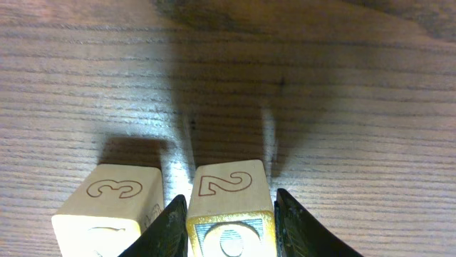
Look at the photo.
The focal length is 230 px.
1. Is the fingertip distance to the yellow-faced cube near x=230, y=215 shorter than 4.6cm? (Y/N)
Y
